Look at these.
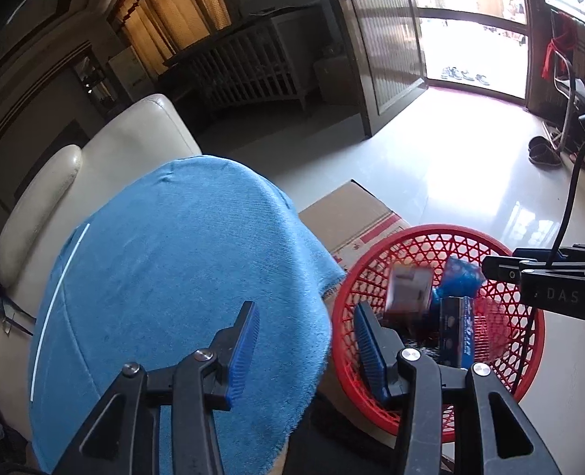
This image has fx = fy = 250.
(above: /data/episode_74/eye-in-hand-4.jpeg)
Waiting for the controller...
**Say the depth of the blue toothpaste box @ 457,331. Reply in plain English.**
The blue toothpaste box @ 457,331 lies at roughly 20 cm from the camera.

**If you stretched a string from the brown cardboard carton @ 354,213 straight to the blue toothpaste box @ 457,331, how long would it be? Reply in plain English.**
The 3D distance between the brown cardboard carton @ 354,213 and the blue toothpaste box @ 457,331 comes to 32 cm.

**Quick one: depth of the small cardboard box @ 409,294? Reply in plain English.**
The distance from the camera to the small cardboard box @ 409,294 is 25 cm.

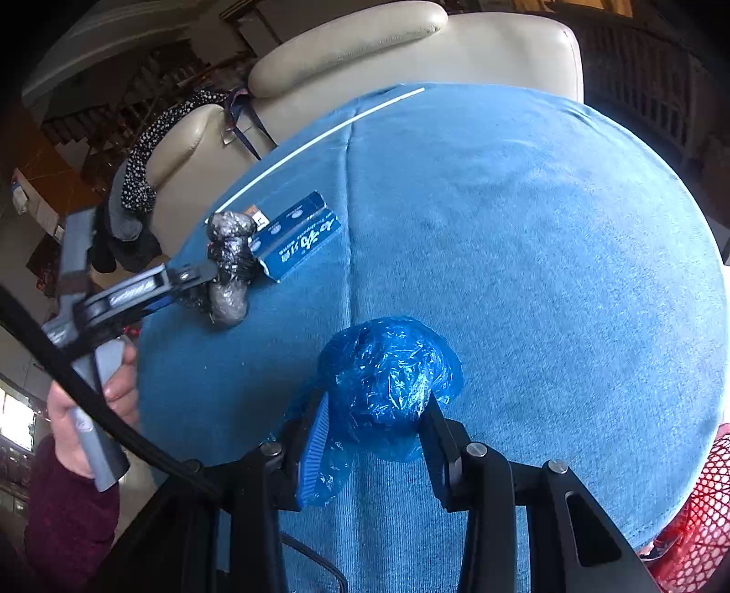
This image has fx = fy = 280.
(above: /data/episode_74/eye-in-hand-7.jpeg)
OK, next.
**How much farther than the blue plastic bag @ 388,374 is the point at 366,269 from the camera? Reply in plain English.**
The distance from the camera to the point at 366,269 exceeds that to the blue plastic bag @ 388,374 by 13 cm.

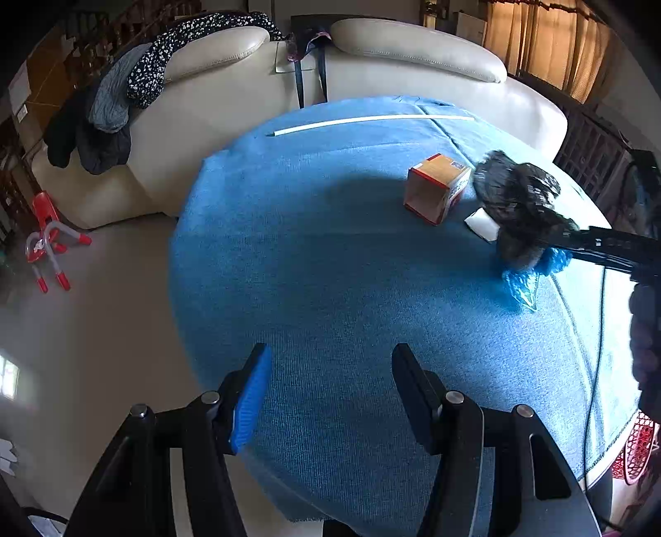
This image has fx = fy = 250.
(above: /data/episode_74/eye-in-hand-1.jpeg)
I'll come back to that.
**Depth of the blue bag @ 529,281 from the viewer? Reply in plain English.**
The distance from the camera to the blue bag @ 529,281 is 20 cm.

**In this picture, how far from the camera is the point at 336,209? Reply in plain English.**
The camera is separated from the point at 336,209 by 26 cm.

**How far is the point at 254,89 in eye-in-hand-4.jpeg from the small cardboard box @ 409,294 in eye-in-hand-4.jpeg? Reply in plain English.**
distance from the point at 254,89 in eye-in-hand-4.jpeg to the small cardboard box @ 409,294 in eye-in-hand-4.jpeg is roughly 205 cm

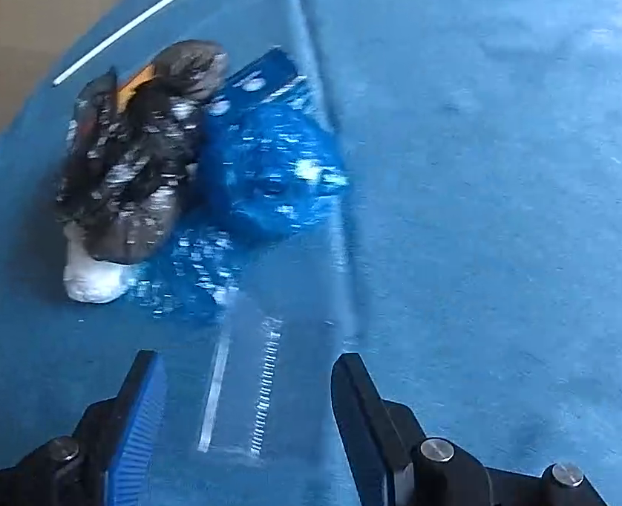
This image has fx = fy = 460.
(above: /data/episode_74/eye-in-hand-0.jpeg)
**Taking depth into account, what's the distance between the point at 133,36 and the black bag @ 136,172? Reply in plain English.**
Straight-line distance, the point at 133,36 to the black bag @ 136,172: 37 cm.

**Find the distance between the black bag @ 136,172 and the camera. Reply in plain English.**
The black bag @ 136,172 appears at a camera distance of 20 cm.

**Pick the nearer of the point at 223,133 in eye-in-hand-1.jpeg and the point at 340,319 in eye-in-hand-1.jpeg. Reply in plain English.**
Of the point at 223,133 in eye-in-hand-1.jpeg and the point at 340,319 in eye-in-hand-1.jpeg, the one in front from the camera's view is the point at 340,319 in eye-in-hand-1.jpeg.

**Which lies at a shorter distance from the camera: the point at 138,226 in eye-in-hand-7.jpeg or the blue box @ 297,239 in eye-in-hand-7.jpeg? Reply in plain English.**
Looking at the point at 138,226 in eye-in-hand-7.jpeg and the blue box @ 297,239 in eye-in-hand-7.jpeg, the camera sits closer to the blue box @ 297,239 in eye-in-hand-7.jpeg.

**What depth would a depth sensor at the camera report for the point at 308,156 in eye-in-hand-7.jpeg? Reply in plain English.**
The point at 308,156 in eye-in-hand-7.jpeg is at a depth of 45 cm.

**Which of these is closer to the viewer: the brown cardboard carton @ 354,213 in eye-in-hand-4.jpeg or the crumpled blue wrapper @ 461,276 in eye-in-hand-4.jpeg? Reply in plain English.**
Weighing the brown cardboard carton @ 354,213 in eye-in-hand-4.jpeg against the crumpled blue wrapper @ 461,276 in eye-in-hand-4.jpeg for camera distance, the nearer is the crumpled blue wrapper.

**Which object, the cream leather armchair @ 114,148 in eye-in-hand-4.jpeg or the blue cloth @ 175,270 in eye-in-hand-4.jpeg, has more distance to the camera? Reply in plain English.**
When the cream leather armchair @ 114,148 in eye-in-hand-4.jpeg and the blue cloth @ 175,270 in eye-in-hand-4.jpeg are compared by camera distance, the farther is the cream leather armchair.

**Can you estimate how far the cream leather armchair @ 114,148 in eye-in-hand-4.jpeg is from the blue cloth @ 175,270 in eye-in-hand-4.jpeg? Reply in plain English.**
From the blue cloth @ 175,270 in eye-in-hand-4.jpeg to the cream leather armchair @ 114,148 in eye-in-hand-4.jpeg it is 63 cm.

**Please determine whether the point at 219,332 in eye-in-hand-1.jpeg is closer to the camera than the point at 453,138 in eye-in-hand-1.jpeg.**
Yes

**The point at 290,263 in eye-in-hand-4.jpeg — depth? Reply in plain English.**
The distance between the lens and the point at 290,263 in eye-in-hand-4.jpeg is 24 cm.

